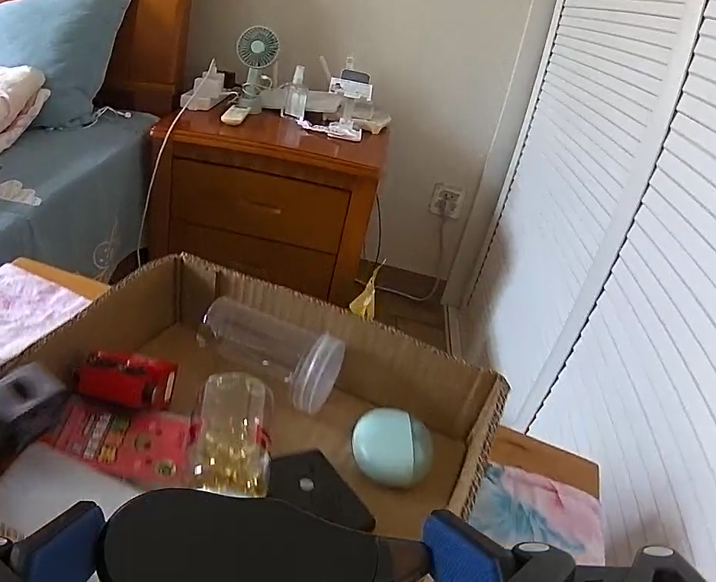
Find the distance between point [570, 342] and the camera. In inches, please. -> Somewhere near 29.1 inches.
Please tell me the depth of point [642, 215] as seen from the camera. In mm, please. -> Somewhere near 618 millimeters.
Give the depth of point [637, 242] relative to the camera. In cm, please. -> It's roughly 61.6 centimeters from the lens.
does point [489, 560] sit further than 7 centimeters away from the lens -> Yep
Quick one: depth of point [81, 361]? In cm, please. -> Roughly 32.6 centimeters.
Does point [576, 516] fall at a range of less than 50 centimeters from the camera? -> Yep
